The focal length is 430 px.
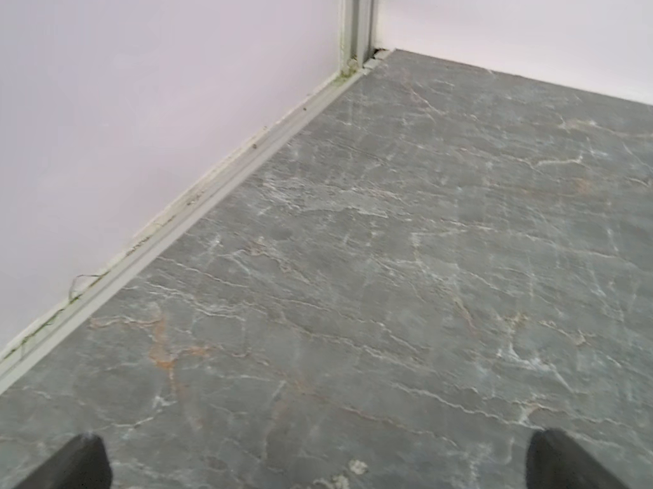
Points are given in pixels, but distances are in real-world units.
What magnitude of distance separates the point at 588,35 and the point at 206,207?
399 millimetres

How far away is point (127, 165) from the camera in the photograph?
0.932 ft

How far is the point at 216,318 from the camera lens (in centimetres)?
24.1

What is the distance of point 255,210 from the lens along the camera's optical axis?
0.306m

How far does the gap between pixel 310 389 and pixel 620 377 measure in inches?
5.97

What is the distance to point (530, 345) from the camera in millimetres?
232

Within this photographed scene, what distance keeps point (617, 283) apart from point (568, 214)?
0.058m

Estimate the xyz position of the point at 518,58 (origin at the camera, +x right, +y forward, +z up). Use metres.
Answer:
(0.208, 0.466, 0.191)

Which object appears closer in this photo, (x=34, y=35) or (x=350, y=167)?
(x=34, y=35)

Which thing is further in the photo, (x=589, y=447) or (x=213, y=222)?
(x=213, y=222)

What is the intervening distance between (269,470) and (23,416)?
0.401 feet

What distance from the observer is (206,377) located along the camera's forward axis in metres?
0.218

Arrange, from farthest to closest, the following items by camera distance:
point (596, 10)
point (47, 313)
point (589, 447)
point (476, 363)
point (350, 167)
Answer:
1. point (596, 10)
2. point (350, 167)
3. point (47, 313)
4. point (476, 363)
5. point (589, 447)

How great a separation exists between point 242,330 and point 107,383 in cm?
7.1

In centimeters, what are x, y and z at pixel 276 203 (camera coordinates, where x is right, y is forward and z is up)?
(-3.7, 31.0, 2.8)

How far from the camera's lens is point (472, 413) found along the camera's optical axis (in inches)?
8.17

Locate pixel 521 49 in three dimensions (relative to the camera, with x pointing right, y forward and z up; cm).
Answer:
(20.9, 46.0, 19.7)

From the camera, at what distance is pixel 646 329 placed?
240 millimetres

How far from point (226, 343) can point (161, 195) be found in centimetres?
14.2

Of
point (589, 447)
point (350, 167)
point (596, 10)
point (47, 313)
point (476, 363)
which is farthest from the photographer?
point (596, 10)

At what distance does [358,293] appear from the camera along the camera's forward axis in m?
0.254

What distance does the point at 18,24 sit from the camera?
0.663ft

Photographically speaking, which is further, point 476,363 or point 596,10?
point 596,10
